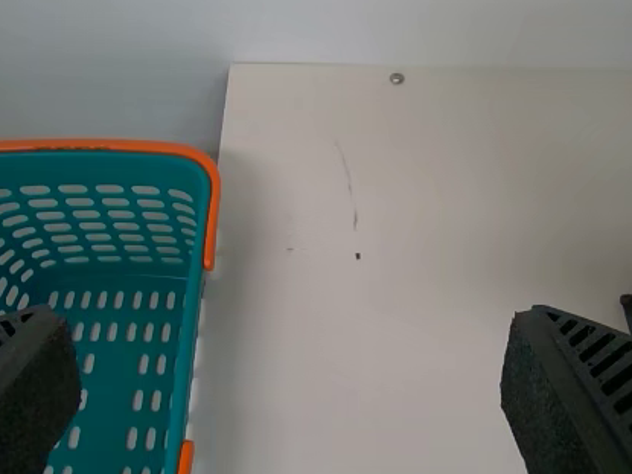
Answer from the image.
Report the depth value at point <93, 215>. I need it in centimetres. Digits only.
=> 57.5
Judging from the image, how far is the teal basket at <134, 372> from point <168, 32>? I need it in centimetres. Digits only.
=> 33.2
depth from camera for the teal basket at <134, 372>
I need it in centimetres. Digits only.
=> 58.0
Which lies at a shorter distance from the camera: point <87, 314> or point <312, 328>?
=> point <312, 328>
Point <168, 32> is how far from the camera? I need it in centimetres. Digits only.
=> 59.0
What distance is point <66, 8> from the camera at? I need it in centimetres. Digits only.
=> 56.8
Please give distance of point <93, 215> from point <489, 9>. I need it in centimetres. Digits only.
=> 42.1
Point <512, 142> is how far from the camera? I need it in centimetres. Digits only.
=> 56.2
